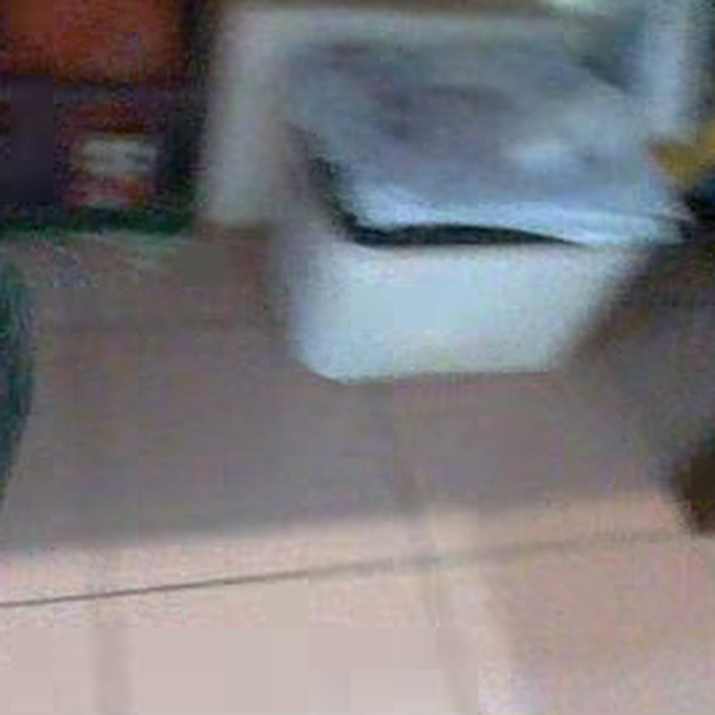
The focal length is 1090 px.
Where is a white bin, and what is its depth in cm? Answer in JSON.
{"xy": [370, 309], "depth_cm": 96.0}
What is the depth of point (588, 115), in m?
0.971
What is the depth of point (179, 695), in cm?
82.9
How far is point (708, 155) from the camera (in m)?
1.078
